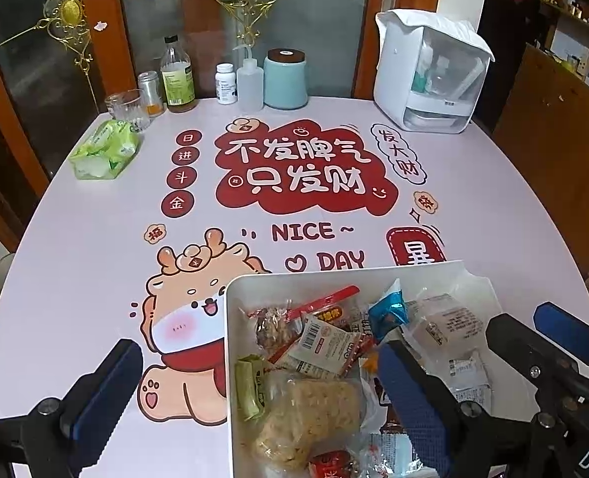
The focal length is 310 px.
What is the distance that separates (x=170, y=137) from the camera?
1.930 ft

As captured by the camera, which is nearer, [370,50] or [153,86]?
[153,86]

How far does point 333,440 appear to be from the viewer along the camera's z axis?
24.2 cm

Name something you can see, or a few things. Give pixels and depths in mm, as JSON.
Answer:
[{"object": "green tissue pack", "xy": [104, 149], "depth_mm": 491}, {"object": "white dispenser", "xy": [429, 71], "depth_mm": 589}]

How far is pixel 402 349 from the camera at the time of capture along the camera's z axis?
0.103 metres

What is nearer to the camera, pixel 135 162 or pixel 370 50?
pixel 135 162

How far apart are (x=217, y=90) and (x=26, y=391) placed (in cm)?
72.2

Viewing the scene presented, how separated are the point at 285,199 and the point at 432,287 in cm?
26.2

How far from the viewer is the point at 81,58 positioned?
56.7 centimetres

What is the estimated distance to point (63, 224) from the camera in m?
0.419

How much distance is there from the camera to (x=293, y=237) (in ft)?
1.452

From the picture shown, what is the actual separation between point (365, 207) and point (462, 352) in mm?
280

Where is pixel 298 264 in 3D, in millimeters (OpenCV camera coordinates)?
(6, 35, 414)

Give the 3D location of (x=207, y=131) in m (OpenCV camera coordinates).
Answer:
(-0.181, -0.233, 0.609)

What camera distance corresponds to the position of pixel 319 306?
1.038 ft

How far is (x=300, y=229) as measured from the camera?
455mm

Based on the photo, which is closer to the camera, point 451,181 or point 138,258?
point 138,258

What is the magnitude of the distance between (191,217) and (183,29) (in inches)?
20.27
